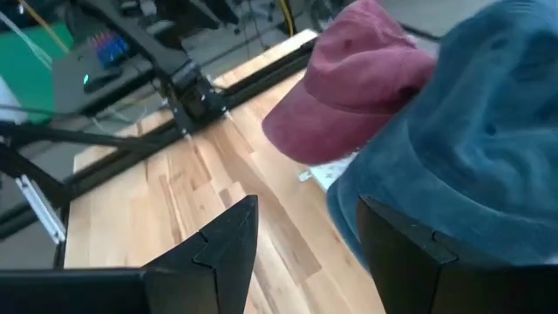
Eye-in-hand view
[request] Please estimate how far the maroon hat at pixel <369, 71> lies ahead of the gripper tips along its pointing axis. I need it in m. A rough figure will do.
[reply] Only counting the approach direction, the maroon hat at pixel <369, 71> is forward of the fingertip plane by 0.20 m.
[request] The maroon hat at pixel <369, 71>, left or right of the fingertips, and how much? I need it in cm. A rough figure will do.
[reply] Lining my fingers up with the maroon hat at pixel <369, 71> takes a sideways move of 7 cm right.
